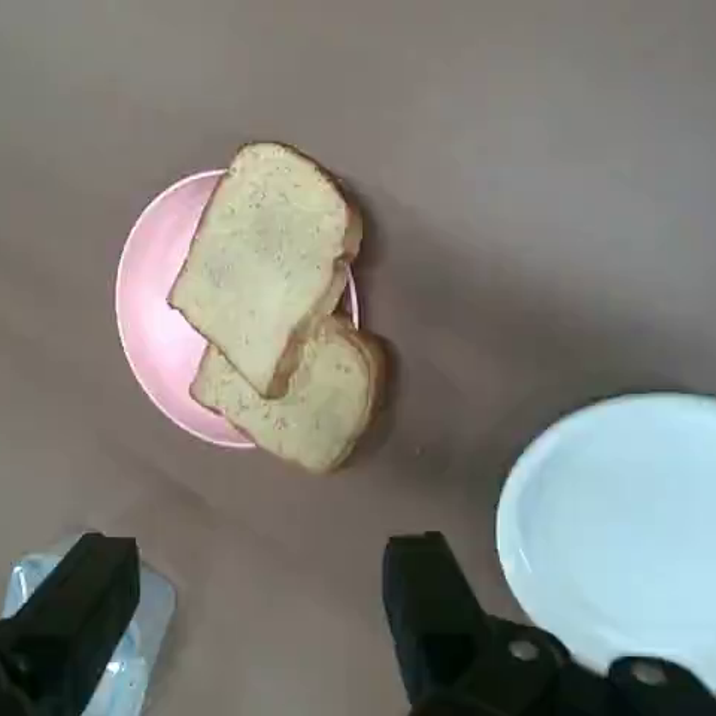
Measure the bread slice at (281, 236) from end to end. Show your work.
Actual span ≈ 13.7 cm
Edge pixels: (217, 345), (323, 168)
Span in pixels = √((323 − 217)² + (345 − 168)²) = 206 px
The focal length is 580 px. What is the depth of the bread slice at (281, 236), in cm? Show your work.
Depth = focal length × actual span / span in pixels = 580 × 13.7 / 206 = 38.6 cm
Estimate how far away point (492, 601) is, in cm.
40.3
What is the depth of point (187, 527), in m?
0.504
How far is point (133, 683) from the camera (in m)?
0.471
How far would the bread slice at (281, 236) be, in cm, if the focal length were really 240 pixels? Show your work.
Depth = focal length × actual span / span in pixels = 240 × 13.7 / 206 = 16.0 cm
